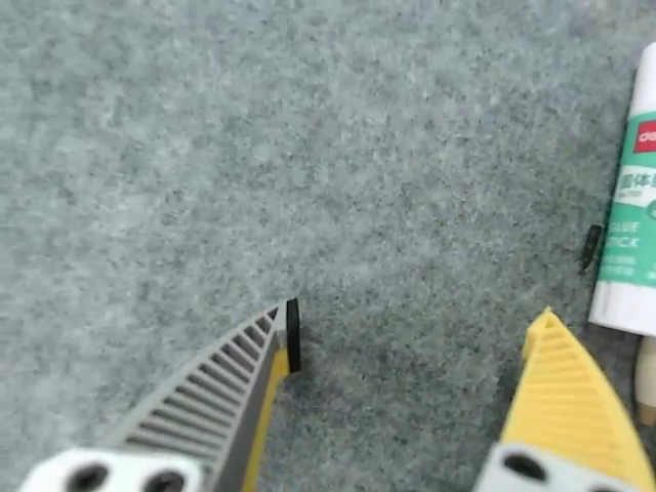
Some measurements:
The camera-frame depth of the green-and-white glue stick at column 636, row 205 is 0.126 m.
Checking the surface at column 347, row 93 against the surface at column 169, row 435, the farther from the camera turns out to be the surface at column 347, row 93.
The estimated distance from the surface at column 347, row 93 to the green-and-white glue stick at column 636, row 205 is 0.085 m.
